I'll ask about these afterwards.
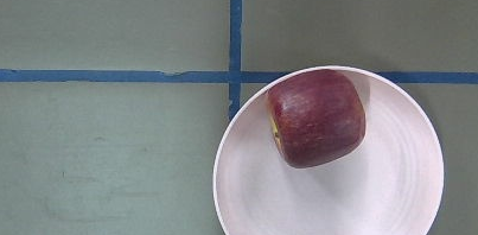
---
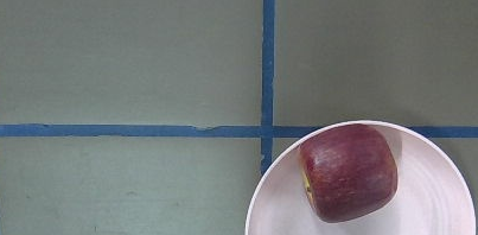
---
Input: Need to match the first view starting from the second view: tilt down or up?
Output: down
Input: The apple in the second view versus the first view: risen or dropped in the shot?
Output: dropped
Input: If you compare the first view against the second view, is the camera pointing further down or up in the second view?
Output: up
